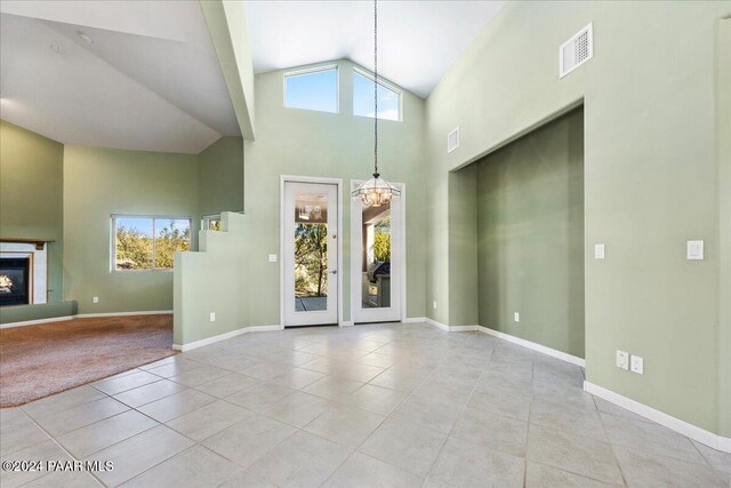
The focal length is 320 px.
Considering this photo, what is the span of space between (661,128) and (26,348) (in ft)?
23.4

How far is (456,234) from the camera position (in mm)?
5004

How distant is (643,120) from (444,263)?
10.1 feet

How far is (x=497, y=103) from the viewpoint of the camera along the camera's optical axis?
3840mm

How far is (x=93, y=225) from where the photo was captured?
6.43m

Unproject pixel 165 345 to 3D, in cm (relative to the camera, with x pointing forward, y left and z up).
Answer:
(428, 266, -135)

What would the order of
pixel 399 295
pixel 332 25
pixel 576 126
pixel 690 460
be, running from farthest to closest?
pixel 399 295 → pixel 332 25 → pixel 576 126 → pixel 690 460

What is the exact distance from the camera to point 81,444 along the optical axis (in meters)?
2.03

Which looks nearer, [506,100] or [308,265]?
[506,100]

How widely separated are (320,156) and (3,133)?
17.5 feet

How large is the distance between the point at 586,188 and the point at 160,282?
7.43 metres

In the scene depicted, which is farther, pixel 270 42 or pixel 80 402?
pixel 270 42

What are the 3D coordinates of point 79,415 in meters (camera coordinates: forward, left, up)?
(2.40, 2.13, -1.28)

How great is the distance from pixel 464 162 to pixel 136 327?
232 inches

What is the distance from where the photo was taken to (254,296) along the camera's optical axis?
504 cm

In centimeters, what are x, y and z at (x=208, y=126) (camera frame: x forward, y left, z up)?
(572, 279, 209)

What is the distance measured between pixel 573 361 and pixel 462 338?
1390mm

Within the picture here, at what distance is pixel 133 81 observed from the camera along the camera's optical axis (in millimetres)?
4293

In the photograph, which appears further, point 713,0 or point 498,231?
point 498,231

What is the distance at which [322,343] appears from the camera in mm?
4344

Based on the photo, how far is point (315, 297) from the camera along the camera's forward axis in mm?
5348

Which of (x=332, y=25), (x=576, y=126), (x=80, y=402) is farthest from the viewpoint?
(x=332, y=25)

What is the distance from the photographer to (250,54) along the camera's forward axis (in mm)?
4230
